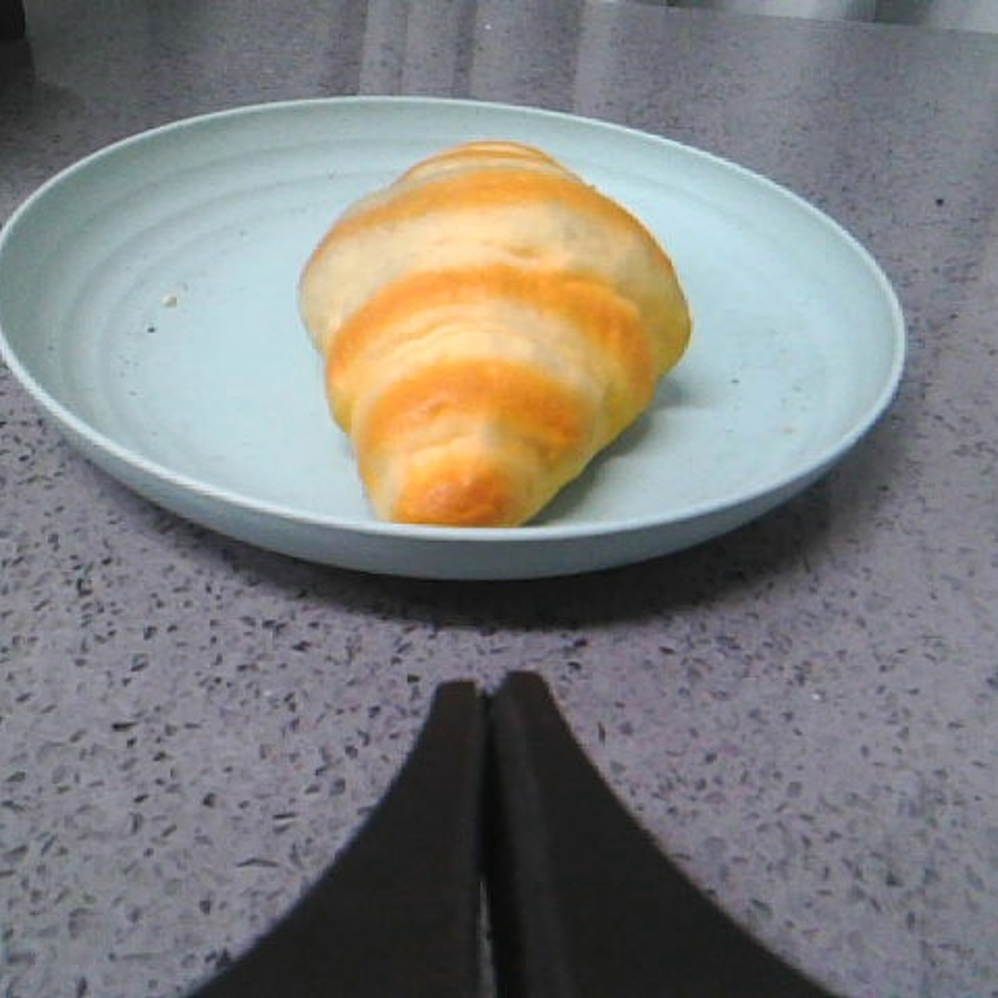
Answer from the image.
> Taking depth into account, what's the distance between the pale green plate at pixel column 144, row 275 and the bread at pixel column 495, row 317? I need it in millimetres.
~110 mm
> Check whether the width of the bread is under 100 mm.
Yep
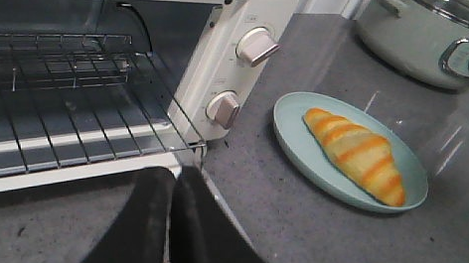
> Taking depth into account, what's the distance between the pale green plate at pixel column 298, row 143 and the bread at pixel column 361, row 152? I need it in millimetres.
~69 mm
